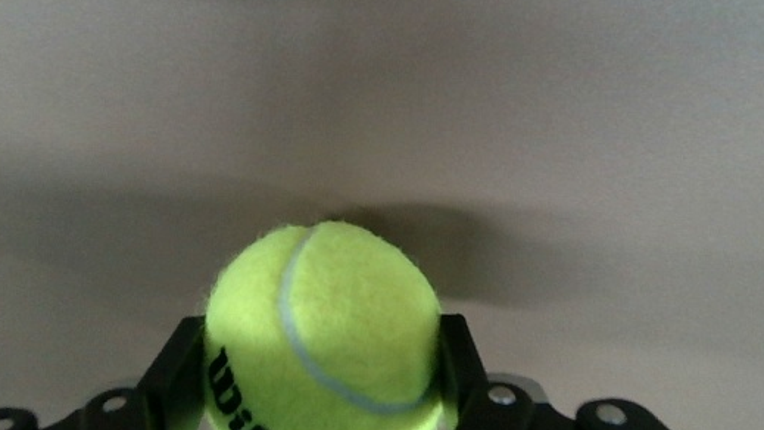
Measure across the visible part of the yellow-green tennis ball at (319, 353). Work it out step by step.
True span ≈ 5.5 cm
Edges: (205, 353), (436, 353)
Apparent span = 436 - 205 = 231 px
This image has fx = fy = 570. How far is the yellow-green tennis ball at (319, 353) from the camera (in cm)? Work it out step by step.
Distance from the camera = focal length × true span / apparent span = 570 × 5.5 / 231 = 13.6 cm
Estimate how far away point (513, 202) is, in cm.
14.8
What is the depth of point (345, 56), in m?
0.140
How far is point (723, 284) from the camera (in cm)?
14.7
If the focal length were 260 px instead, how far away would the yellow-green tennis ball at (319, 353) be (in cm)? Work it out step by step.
Distance from the camera = focal length × true span / apparent span = 260 × 5.5 / 231 = 6.2 cm
